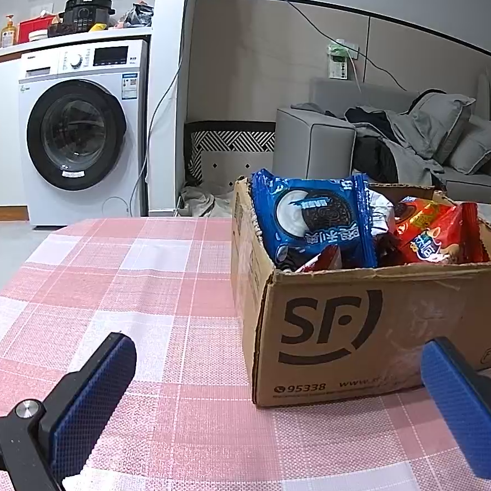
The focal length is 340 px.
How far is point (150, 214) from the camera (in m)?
1.615
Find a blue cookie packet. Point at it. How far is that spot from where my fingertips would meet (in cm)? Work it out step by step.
Where the fingertips would meet: pixel (280, 328), depth: about 13.1 cm
Blue cookie packet: pixel (301, 216), depth: about 22.1 cm
Forward = object depth - fingertip depth = 22.1 - 13.1 = 9.0 cm
Right of the fingertips: about 1.4 cm
Down from the fingertips: about -4.9 cm
Distance = sqrt(forward^2 + right^2 + down^2) = sqrt(9.0^2 + 1.4^2 + (-4.9)^2) = 10.3 cm
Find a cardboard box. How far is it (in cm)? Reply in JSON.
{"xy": [332, 334], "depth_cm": 19.2}
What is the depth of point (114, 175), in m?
1.454
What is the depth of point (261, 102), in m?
2.061
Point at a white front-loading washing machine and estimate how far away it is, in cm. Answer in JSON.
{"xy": [82, 95], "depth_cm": 124.9}
